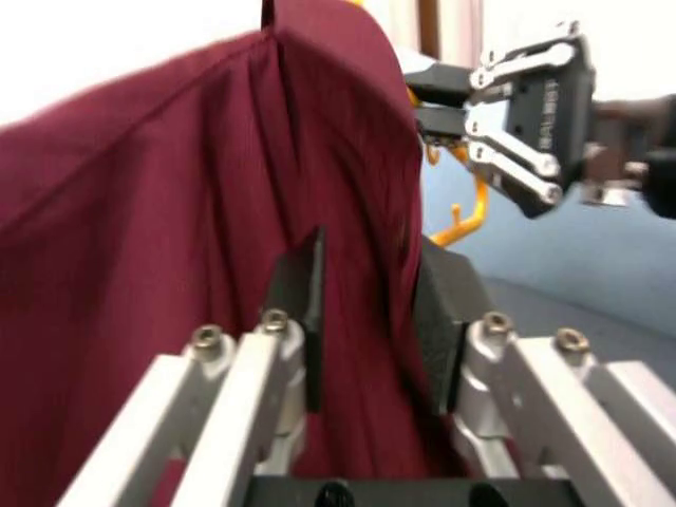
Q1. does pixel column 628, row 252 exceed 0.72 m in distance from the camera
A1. no

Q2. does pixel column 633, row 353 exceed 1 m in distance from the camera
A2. no

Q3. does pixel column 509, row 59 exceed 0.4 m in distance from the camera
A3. no

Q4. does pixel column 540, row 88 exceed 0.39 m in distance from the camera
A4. no

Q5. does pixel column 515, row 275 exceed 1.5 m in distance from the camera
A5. no

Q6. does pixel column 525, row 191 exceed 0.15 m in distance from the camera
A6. yes

